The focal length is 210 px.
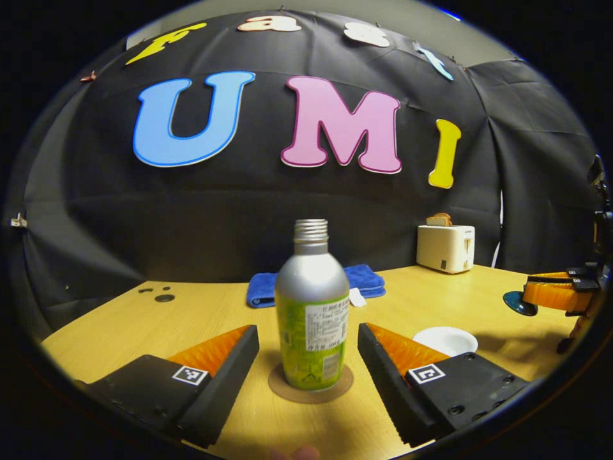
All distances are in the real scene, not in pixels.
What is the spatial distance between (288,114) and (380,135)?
268 millimetres

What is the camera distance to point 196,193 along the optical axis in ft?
1.420

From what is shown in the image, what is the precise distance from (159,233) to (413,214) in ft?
2.407

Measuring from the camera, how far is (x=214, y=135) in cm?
40.4

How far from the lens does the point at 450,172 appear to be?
0.573 m

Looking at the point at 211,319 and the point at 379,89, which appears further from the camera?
the point at 379,89

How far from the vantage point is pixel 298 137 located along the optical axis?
459 mm

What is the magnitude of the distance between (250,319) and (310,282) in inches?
10.39

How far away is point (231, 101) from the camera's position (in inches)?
15.60

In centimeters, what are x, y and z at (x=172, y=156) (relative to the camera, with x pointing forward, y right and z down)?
(38.7, -32.3, -20.5)

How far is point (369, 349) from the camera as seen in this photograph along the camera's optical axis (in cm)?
10.8

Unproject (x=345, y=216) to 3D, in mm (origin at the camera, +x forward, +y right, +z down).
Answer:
(532, 104, -40)

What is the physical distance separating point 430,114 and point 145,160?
3.042 feet

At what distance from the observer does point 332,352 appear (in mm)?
151

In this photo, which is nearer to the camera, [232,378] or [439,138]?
[232,378]

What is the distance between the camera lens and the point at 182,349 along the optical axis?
0.699 feet

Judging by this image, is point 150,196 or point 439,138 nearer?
point 150,196
